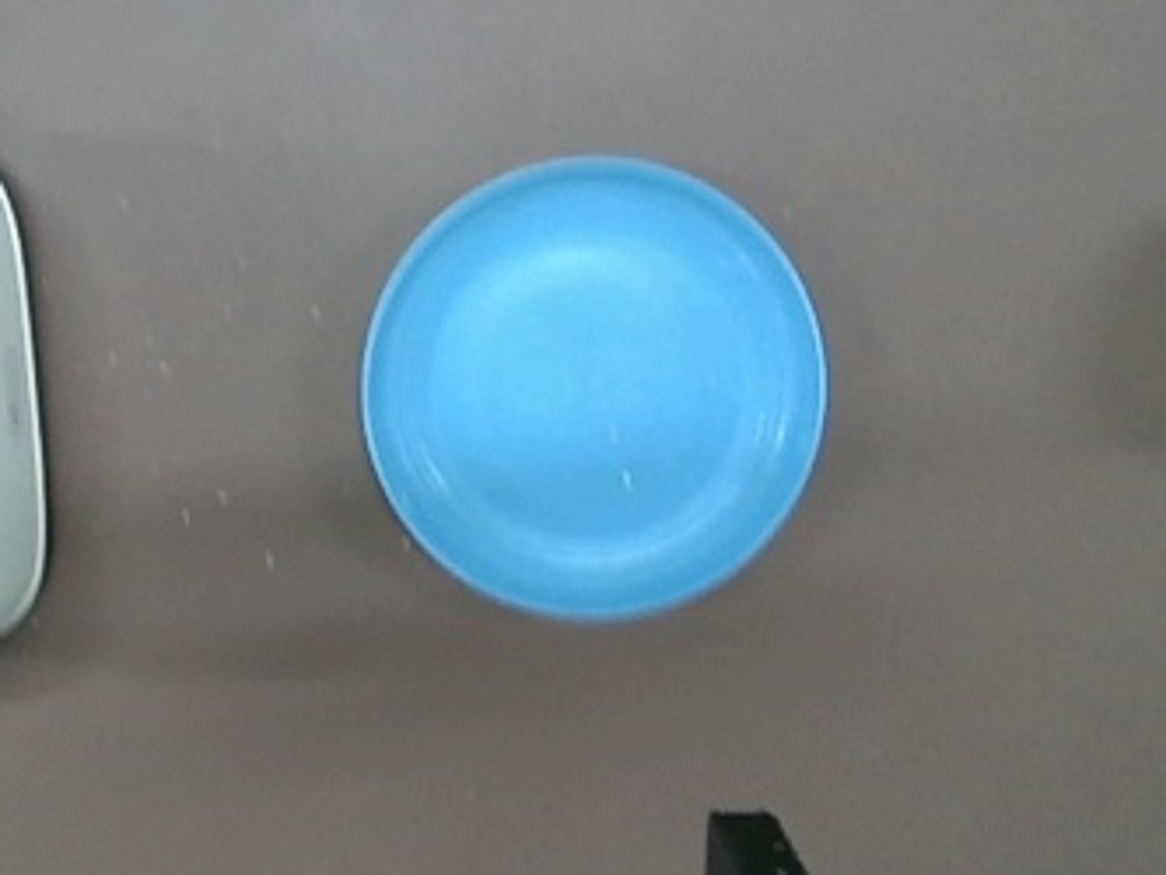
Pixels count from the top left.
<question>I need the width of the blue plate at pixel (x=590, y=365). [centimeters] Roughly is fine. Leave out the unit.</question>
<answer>20</answer>
